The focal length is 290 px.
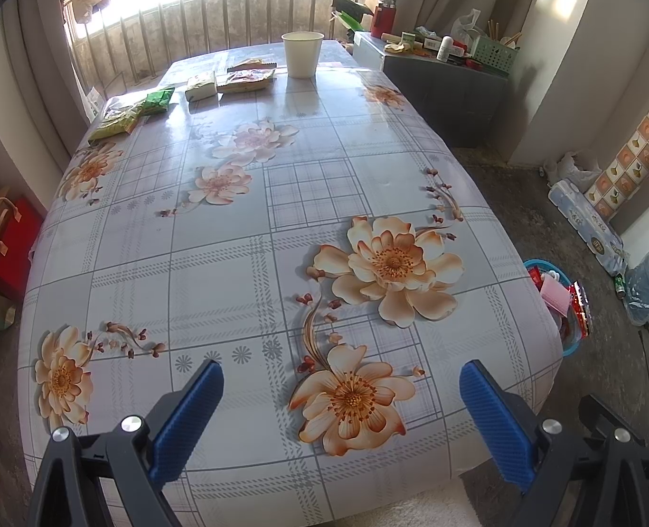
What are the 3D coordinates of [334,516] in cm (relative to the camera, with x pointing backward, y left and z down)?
(-15.3, -0.5, 18.3)

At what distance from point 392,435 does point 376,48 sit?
108.1 centimetres

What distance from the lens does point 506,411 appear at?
65mm

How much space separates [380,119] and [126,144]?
0.392 m

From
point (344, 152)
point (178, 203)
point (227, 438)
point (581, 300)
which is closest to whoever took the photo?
point (227, 438)

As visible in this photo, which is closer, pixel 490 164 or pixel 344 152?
pixel 344 152

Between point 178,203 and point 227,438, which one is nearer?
point 227,438

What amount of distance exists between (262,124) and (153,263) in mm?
238

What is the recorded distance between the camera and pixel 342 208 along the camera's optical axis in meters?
0.286

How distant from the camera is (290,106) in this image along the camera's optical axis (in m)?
0.396

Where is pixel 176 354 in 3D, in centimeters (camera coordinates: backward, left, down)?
(-20.4, 11.9, 7.0)

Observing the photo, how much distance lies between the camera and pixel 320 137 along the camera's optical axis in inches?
13.78

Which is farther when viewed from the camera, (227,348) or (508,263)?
(508,263)

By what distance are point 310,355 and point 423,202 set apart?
0.196 m

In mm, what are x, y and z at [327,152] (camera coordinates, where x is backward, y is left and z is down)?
(-334, -3, -134)

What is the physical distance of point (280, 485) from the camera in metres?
0.158

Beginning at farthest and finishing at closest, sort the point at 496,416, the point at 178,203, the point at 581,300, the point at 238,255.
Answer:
1. the point at 581,300
2. the point at 178,203
3. the point at 238,255
4. the point at 496,416

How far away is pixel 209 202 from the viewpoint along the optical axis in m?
0.286

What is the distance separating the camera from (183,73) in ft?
1.987

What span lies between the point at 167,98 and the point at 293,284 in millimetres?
435

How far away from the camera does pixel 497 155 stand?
116.1cm

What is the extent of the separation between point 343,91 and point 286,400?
460 mm

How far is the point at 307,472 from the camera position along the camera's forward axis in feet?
0.538
